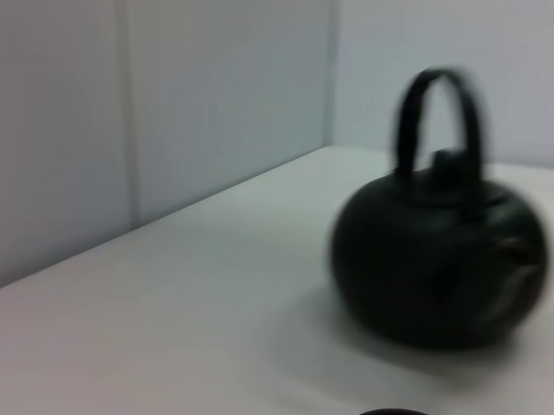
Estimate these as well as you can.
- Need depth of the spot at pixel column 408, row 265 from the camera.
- 0.301 meters
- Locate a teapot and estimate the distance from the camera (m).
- column 436, row 267, 0.292 meters
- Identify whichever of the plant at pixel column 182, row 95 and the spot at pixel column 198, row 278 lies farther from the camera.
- I don't see a plant.
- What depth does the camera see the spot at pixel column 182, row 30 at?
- 0.535 meters
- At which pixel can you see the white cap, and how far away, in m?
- The camera can't see the white cap from here.
